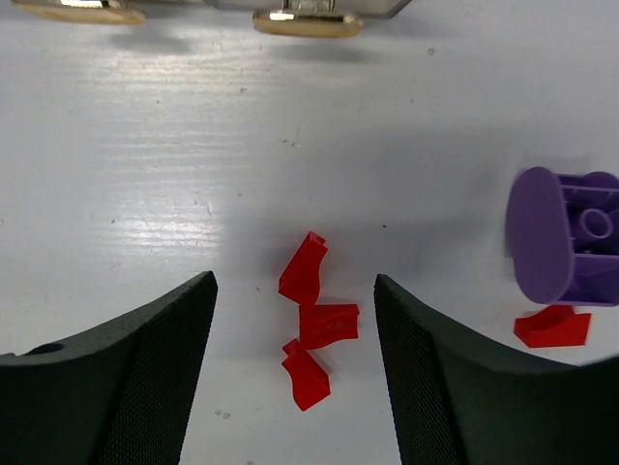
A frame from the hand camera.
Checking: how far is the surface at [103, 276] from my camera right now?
Approx. 194 mm.
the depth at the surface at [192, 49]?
Approx. 166 mm.
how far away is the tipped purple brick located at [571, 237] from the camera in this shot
Approx. 150 mm.
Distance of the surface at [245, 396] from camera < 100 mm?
No.
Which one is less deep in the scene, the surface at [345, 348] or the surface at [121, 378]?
The surface at [121, 378].
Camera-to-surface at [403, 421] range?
Approx. 102 mm.
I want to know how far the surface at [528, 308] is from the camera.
Approx. 209 mm.
